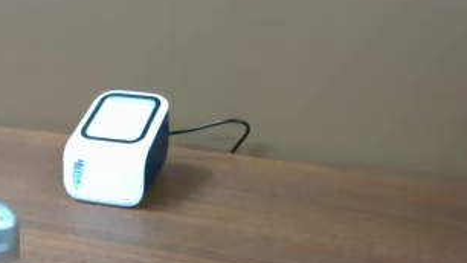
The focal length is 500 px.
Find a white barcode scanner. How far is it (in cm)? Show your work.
Pixel: (116, 150)
Opposite edges: (68, 141), (166, 153)
Apparent span = sqrt((166 - 68)**2 + (153 - 141)**2) = 99 px
Physical span ~ 10.5 cm
Depth = focal length * physical span / apparent span = 500 * 10.5 / 99 = 53.0 cm
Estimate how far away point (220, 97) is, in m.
0.64
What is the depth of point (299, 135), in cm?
64.2
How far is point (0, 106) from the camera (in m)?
0.72
